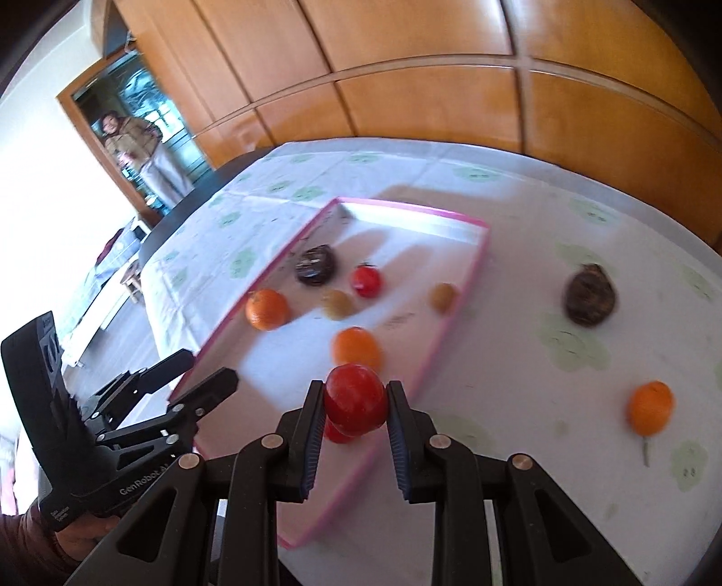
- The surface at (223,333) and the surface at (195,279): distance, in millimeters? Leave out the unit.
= 202
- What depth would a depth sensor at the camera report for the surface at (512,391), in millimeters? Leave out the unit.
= 171
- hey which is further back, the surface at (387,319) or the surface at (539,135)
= surface at (539,135)
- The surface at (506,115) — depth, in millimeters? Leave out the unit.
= 300
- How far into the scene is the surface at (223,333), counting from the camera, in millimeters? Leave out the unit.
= 256
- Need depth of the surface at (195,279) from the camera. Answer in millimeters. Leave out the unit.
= 394
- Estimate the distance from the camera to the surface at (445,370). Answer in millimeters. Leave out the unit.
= 197
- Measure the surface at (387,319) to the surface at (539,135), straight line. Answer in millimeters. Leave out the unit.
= 382
